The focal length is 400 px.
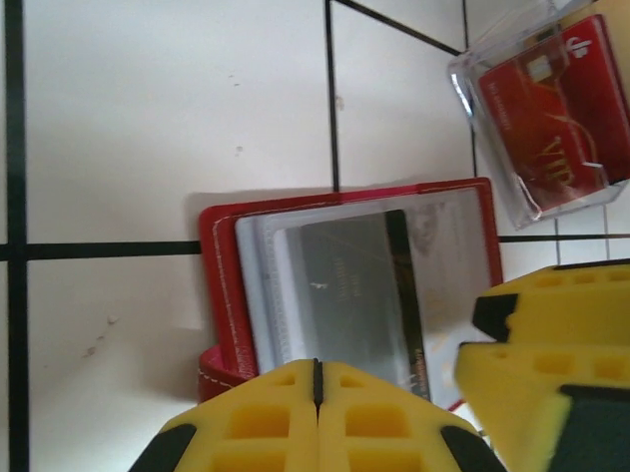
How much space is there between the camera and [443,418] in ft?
0.21

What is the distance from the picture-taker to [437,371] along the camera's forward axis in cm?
17.1

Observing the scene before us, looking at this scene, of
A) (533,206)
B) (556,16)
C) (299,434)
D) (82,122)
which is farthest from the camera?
(533,206)

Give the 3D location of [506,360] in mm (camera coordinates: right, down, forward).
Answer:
(55, 36, 113)

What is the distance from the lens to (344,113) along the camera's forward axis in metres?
0.16

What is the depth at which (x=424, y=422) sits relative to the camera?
0.06m

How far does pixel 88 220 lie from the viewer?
0.332ft

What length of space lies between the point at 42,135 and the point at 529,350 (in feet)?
0.47

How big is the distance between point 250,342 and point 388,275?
6.2 centimetres

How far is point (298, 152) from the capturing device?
0.469 ft

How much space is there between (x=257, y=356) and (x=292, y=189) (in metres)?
0.06

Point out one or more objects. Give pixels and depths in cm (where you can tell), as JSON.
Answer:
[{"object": "red card", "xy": [559, 105], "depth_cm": 19.9}, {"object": "clear plastic box", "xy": [464, 81]}, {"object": "white tiled table", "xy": [144, 116], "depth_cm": 11.1}, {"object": "dark card", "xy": [354, 295], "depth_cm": 14.3}]

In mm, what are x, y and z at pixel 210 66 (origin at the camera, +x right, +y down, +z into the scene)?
(-33, -54, 124)

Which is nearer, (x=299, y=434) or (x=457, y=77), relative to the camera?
(x=299, y=434)

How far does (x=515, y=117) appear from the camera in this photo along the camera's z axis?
0.682 feet

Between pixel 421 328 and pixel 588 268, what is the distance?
0.07 meters

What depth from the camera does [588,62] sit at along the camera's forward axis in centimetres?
19.0

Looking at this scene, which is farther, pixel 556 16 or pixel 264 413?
pixel 556 16
